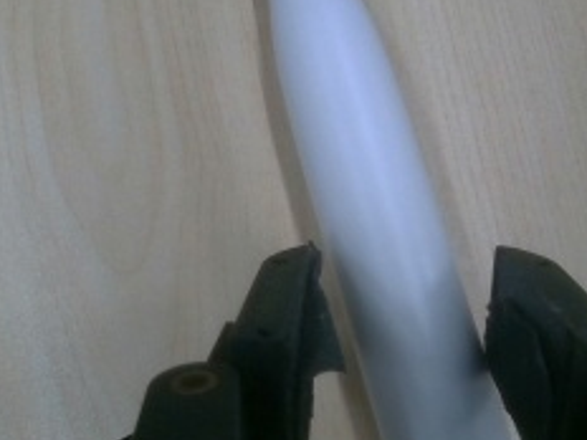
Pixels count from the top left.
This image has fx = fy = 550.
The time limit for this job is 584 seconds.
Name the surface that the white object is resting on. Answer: a light wood-grain surface
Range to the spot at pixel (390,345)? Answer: Around 3.5 inches.
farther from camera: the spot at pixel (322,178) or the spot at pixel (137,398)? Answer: The spot at pixel (137,398).
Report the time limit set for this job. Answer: The time limit is 584 seconds.
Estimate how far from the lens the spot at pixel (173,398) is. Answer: Around 2.6 inches.
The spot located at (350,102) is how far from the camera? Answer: Around 3.6 inches.
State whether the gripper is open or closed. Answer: The gripper is open.
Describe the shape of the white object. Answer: It is long and rounded, and it narrows toward the top of the photo.
